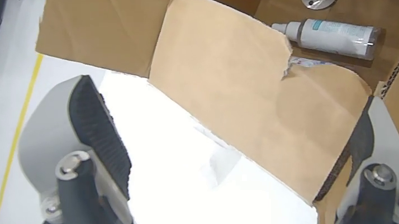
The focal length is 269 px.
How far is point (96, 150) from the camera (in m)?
0.092
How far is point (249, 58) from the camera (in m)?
0.240
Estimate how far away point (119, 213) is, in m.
0.081
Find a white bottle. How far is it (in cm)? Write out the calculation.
Position in the image: (334, 37)
Edges: (323, 50), (327, 21)
Apparent size = sqrt((327 - 323)^2 + (50 - 21)^2) = 29 px
Actual size ≈ 3.7 cm
Distance = focal length * actual size / apparent size = 269 * 3.7 / 29 = 34.3 cm
